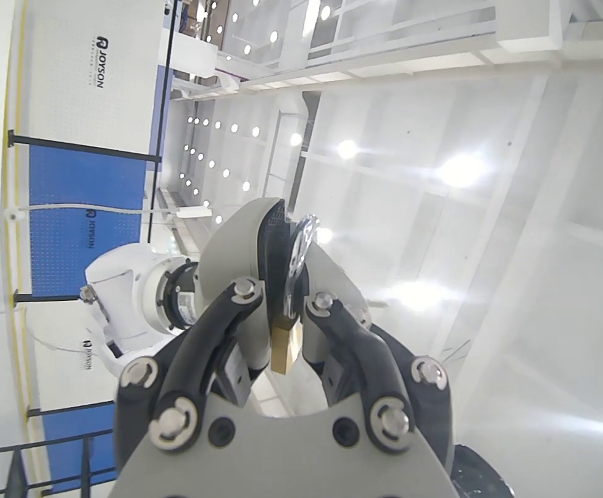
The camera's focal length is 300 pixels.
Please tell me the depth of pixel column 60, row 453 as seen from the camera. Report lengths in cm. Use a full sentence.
In camera coordinates, pixel column 60, row 453 has a depth of 371.2 centimetres.
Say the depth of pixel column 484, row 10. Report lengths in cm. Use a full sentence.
Pixel column 484, row 10 lies at roughly 432.1 centimetres from the camera.
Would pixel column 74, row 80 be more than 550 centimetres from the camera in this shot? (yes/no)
No.
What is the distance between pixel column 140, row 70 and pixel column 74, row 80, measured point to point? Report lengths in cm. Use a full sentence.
A straight line from pixel column 140, row 70 to pixel column 74, row 80 would be 55.6 centimetres long.
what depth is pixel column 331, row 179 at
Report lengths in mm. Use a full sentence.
The camera is separated from pixel column 331, row 179 by 7507 millimetres.
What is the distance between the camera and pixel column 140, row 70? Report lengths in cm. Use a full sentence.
From the lens, pixel column 140, row 70 is about 249.7 centimetres away.
